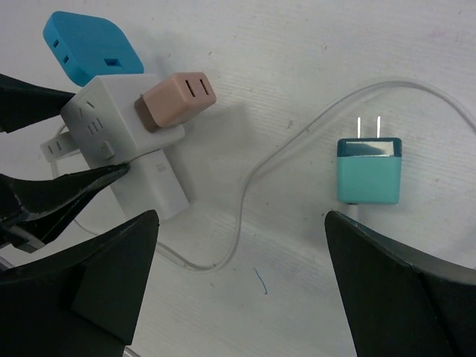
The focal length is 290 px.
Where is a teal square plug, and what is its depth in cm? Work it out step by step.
Location: (369, 170)
Opposite edges: (337, 160), (401, 160)
Size in pixels = 401 − 337 = 64 px
True size ≈ 4.0 cm
Depth = focal length × true size ÷ size in pixels = 290 × 4.0 ÷ 64 = 18.1 cm
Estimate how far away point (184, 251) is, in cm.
27.8
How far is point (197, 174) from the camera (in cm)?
27.1
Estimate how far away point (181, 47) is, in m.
0.28
